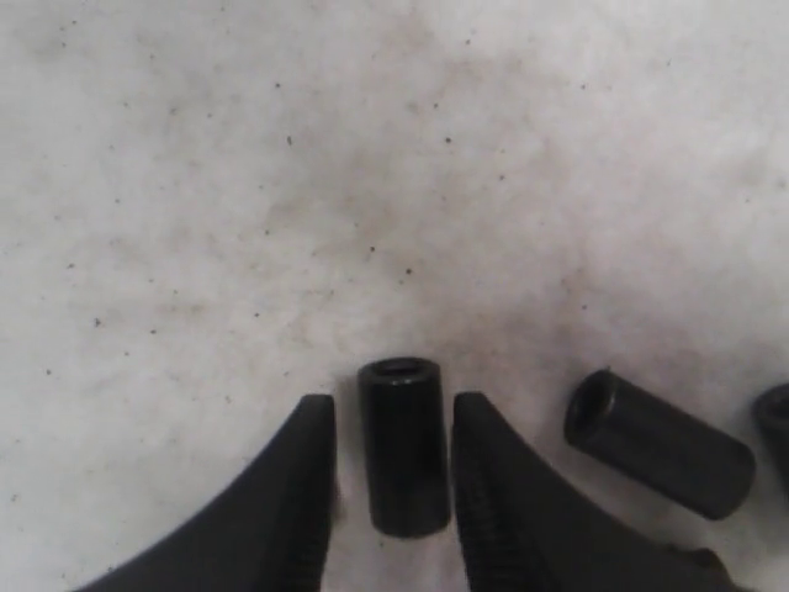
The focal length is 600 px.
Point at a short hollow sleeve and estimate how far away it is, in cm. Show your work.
Position in the image: (403, 447)
Opposite edges: (396, 357), (413, 538)
Apparent size = √((413 − 396)² + (538 − 357)²) = 182 px
Real size ≈ 3.6 cm
Distance from the camera = focal length × real size ÷ apparent size = 600 × 3.6 ÷ 182 = 11.9 cm
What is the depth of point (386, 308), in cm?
13.4
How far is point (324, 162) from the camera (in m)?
0.13
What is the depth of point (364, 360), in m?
0.14
